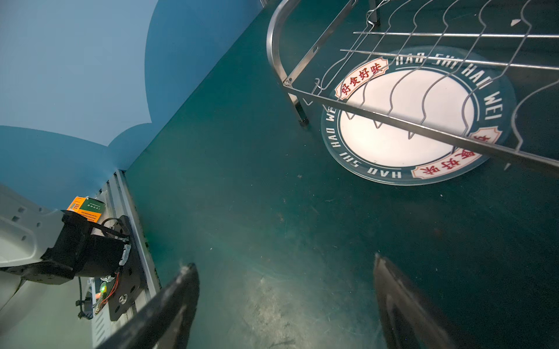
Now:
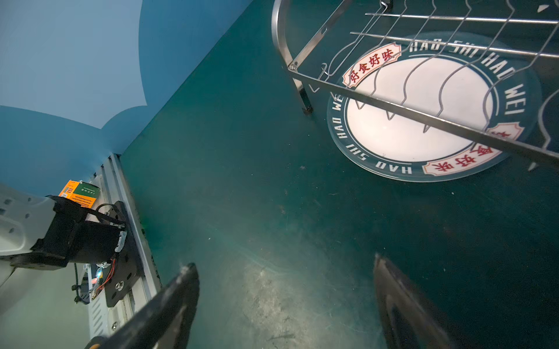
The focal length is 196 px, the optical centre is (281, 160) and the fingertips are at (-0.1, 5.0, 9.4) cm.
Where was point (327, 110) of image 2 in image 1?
[321, 122]
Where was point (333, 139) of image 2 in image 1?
[328, 148]
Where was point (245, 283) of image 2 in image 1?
[246, 291]
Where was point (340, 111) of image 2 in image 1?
[333, 122]
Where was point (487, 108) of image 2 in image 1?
[466, 114]
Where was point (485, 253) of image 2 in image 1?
[473, 251]
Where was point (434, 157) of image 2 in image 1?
[422, 162]
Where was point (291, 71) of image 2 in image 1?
[286, 86]
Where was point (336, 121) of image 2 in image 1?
[329, 131]
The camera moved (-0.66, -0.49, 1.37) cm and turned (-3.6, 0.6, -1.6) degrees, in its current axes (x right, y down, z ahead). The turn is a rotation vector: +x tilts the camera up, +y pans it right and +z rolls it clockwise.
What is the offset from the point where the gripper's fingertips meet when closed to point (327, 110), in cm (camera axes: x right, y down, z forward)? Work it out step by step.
Match in image 1: (321, 122)
Lens distortion: small
Without the rotation = (321, 122) rotated by (3.6, -0.6, 1.6) degrees = (321, 110)
Shift in x = 321 - 327 = -6 px, too small to triangulate
Depth ≈ 27.9 cm
Right of the camera ≈ 6.5 cm
Down from the camera ≈ -6.6 cm
From the fingertips = (right, down, depth) - fingertips = (6.5, -6.6, 27.9) - (-0.1, 5.0, 9.4) = (6.6, -11.6, 18.5) cm
Is that point where the fingertips would close? no
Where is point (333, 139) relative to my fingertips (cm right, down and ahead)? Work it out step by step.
Match in image 1: (328, 148)
Lens distortion: small
Without the rotation = (328, 148) rotated by (3.6, -0.6, 1.6) degrees = (327, 137)
Shift in x = 327 - 333 = -6 px, too small to triangulate
Depth ≈ 25.5 cm
Right of the camera ≈ 6.8 cm
Down from the camera ≈ -2.5 cm
From the fingertips = (right, down, depth) - fingertips = (6.8, -2.5, 25.5) - (-0.1, 5.0, 9.4) = (6.9, -7.5, 16.1) cm
Is that point where the fingertips would close? no
